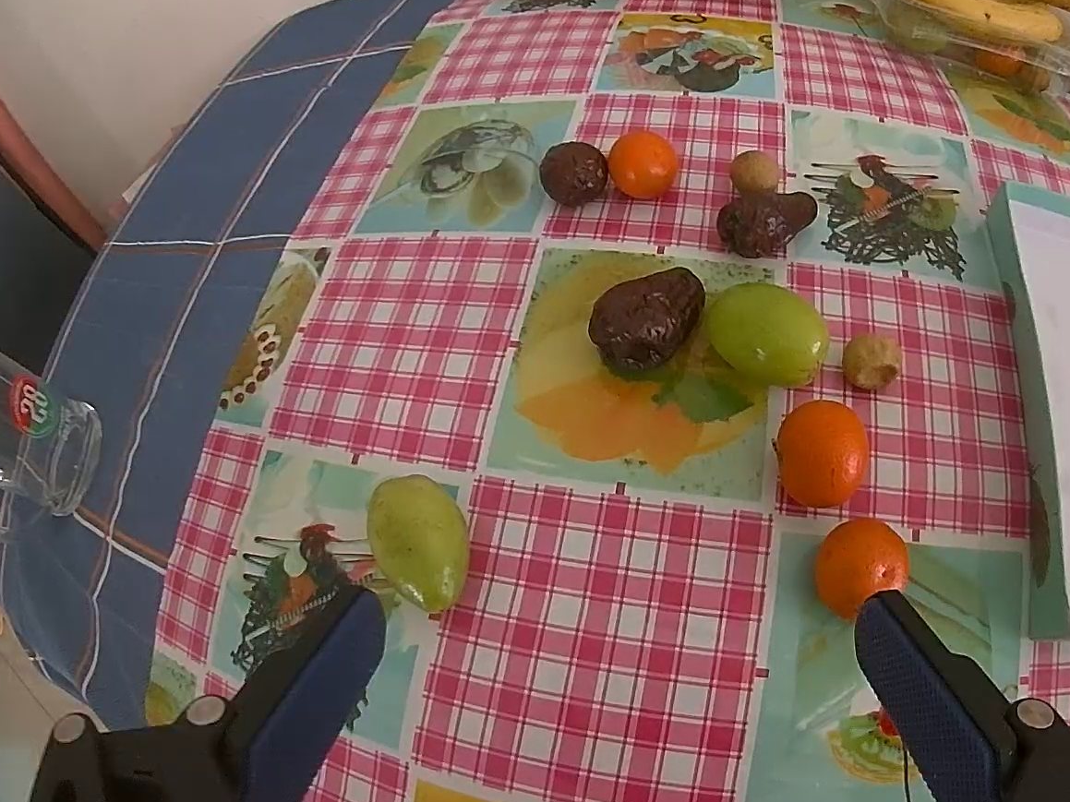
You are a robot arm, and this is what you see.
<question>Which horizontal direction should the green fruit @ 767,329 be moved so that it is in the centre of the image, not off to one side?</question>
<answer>left</answer>
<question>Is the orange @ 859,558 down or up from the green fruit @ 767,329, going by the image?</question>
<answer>down</answer>
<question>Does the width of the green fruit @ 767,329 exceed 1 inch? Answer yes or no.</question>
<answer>yes</answer>
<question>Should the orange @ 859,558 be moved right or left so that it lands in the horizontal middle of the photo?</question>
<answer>left</answer>
